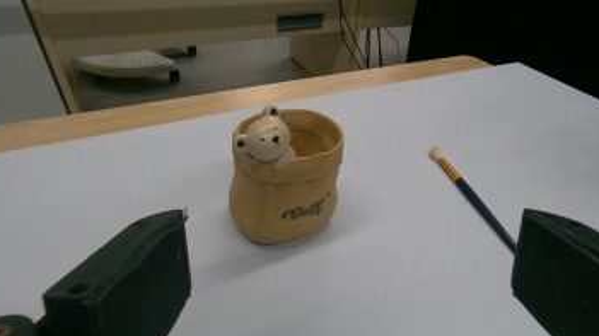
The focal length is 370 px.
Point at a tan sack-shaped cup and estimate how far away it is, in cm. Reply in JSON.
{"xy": [285, 140], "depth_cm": 22.2}
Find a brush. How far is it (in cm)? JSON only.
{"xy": [436, 152], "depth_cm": 38.9}
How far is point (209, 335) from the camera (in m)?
0.222
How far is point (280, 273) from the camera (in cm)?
26.1
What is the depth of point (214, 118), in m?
0.417
